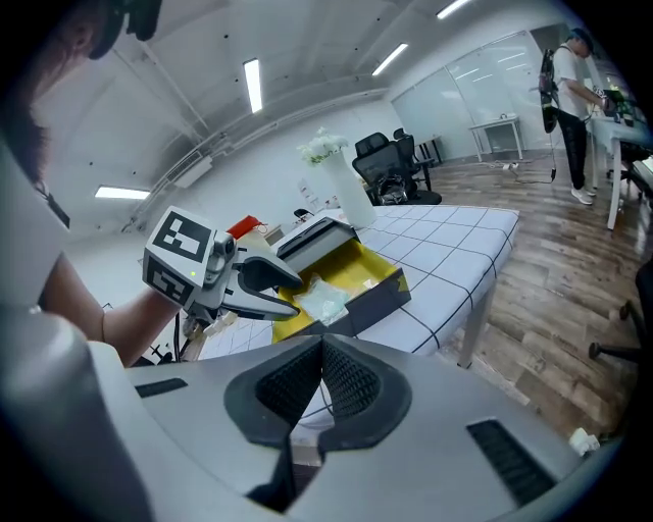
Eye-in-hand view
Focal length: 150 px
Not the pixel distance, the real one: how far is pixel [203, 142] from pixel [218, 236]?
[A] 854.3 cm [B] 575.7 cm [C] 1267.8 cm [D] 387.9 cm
[D] 387.9 cm
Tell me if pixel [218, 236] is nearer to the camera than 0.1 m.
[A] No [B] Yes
[A] No
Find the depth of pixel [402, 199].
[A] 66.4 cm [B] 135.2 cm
[B] 135.2 cm
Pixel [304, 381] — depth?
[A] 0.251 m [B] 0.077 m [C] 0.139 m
[B] 0.077 m
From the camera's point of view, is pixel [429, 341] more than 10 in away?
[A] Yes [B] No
[B] No
